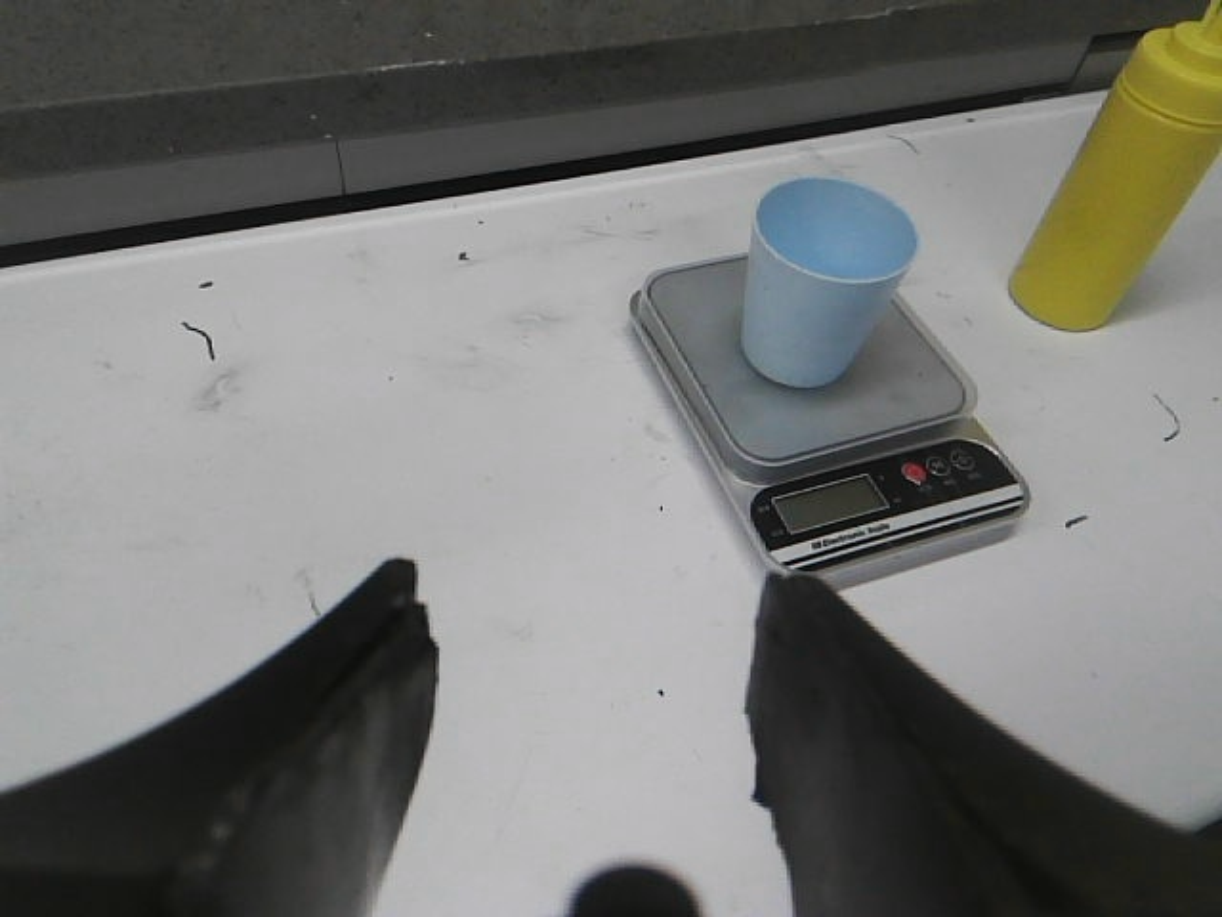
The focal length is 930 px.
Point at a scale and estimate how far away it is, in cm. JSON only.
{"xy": [867, 476], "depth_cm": 46.1}
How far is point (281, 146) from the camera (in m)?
0.546
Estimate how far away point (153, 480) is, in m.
0.449
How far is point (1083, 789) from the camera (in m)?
0.072
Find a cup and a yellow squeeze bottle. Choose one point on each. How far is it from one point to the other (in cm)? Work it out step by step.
Cup: at (833, 243), depth ≈ 46.0 cm
Yellow squeeze bottle: at (1152, 144), depth ≈ 49.2 cm
Difference in the image plane ≈ 18.2 cm
Depth difference = 49.2 − 46.0 = 3.2 cm
Total distance = √(difference in the image plane² + depth difference²) = √(18.2² + 3.2²) = 18.5 cm
